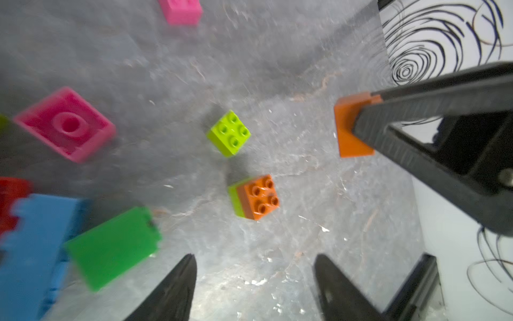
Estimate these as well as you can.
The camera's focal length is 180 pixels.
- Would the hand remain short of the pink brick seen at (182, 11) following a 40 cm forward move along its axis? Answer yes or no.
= no
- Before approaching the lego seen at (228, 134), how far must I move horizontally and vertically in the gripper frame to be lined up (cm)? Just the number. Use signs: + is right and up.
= -2.6, 3.0
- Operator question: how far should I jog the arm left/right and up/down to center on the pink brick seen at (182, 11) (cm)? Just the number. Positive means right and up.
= -6.9, 13.0
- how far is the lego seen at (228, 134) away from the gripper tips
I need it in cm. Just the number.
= 11.4
